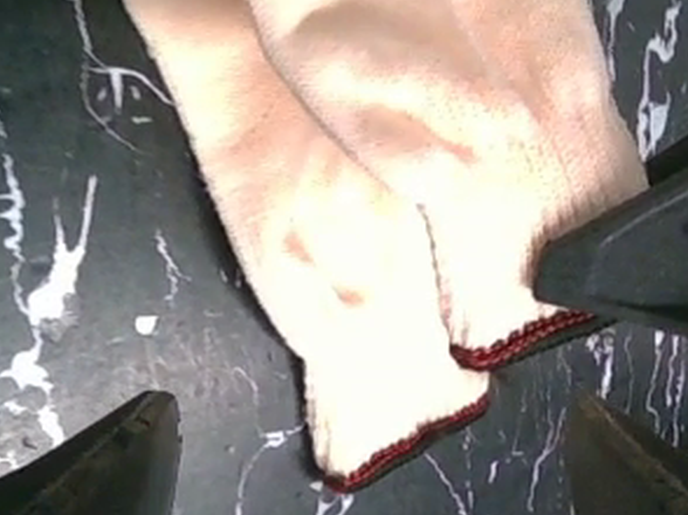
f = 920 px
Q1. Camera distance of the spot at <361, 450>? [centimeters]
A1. about 27.4 cm

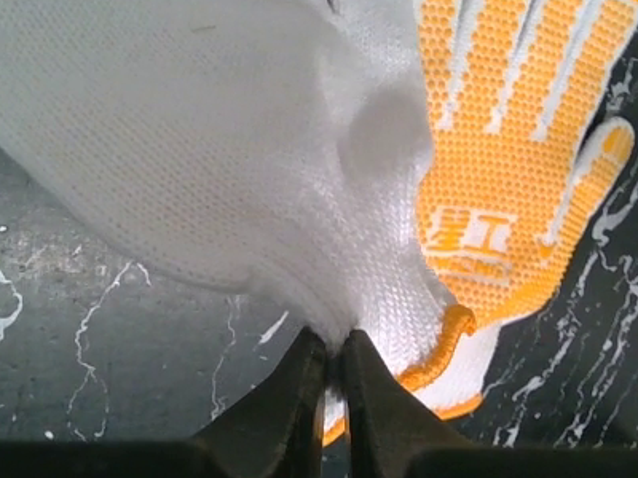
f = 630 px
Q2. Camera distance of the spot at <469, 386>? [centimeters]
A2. about 30.5 cm

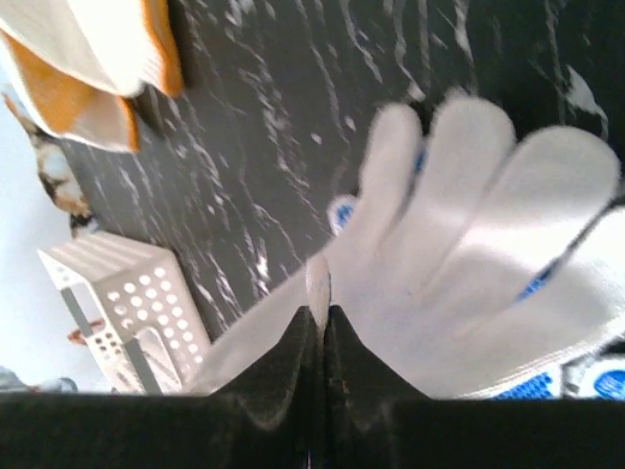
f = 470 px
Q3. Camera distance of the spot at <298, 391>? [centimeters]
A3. about 7.9 cm

